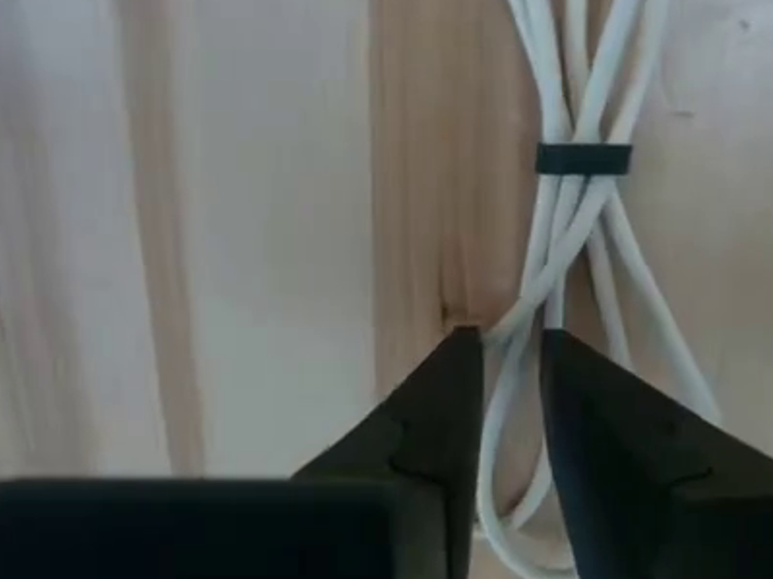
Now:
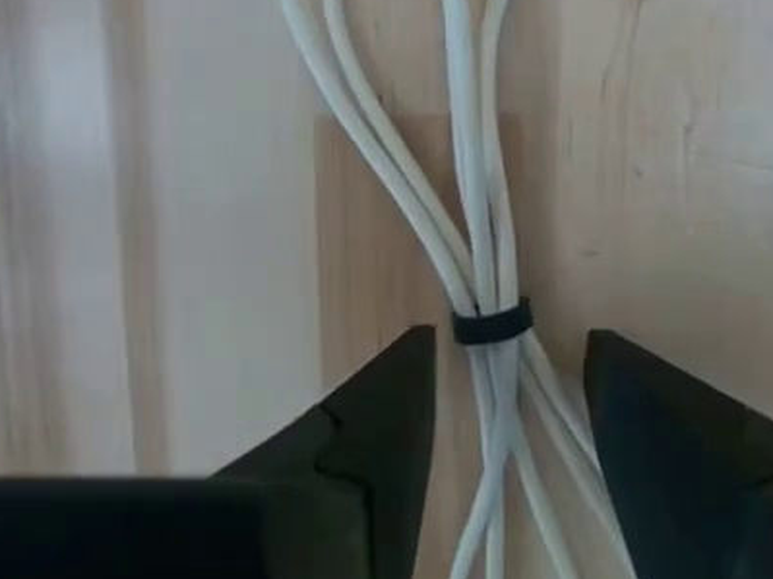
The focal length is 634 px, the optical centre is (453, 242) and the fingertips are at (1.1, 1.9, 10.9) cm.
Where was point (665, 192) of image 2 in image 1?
[771, 48]
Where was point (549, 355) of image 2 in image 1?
[629, 220]
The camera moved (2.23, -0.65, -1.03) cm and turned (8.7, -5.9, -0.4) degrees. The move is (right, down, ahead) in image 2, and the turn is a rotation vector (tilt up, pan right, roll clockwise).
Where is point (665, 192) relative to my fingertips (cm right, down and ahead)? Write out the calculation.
In image 1: (771, 48)
Lens distortion: small
With the camera's turn undone = (771, 48) rotated by (-8.7, 5.9, 0.4) degrees = (846, 144)
Parallax in x = 846 - 665 = 181 px
Pixels from centre = 846 - 453 = 393 px
Depth = (focal length * move right - pixels from centre * move ahead) / parallax = (634 * 2.23 - 393 * (-1.03)) / 181 = (1413.82 - (-404.79)) / 181 = 1818.61 / 181 = 10.0 cm
Right of the camera = (x - centre x) * depth / focal length = (665 - 453) * 10.0 / 634 = 3.3 cm
Down from the camera = (y - centre y) * depth / focal length = (192 - 242) * 10.0 / 634 = -0.8 cm
From the fingertips = (right, down, depth) - fingertips = (3.3, -0.8, 10.0) - (1.1, 1.9, 10.9) = (2.2, -2.7, -0.9) cm
Between the fingers? no
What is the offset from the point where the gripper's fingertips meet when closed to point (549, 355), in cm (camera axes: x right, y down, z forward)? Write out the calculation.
In image 1: (629, 220)
Lens distortion: small
With the camera's turn undone = (629, 220) rotated by (-8.7, 5.9, 0.4) degrees = (703, 319)
Parallax in x = 703 - 549 = 154 px
Pixels from centre = 703 - 453 = 250 px
Depth = (focal length * move right - pixels from centre * move ahead) / parallax = (634 * 2.23 - 250 * (-1.03)) / 154 = (1413.82 - (-257.5)) / 154 = 1671.32 / 154 = 10.9 cm
Right of the camera = (x - centre x) * depth / focal length = (549 - 453) * 10.9 / 634 = 1.7 cm
Down from the camera = (y - centre y) * depth / focal length = (355 - 242) * 10.9 / 634 = 1.9 cm
From the fingertips = (right, down, depth) - fingertips = (1.7, 1.9, 10.9) - (1.1, 1.9, 10.9) = (0.6, 0.0, 0.0) cm
Between the fingers? yes
